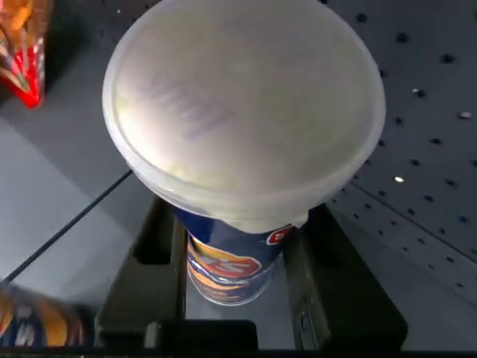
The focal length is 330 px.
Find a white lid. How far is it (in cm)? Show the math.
Pixel: (243, 94)
Endpoints: (104, 110), (384, 110)
Size in the image = 384 - 104 = 280 px
Physical size ≈ 6.1 cm
Distance from the camera = focal length × physical size / size in the image = 330 × 6.1 / 280 = 7.2 cm
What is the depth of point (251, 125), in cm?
6.8
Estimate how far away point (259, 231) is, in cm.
7.8
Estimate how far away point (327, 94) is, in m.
0.071
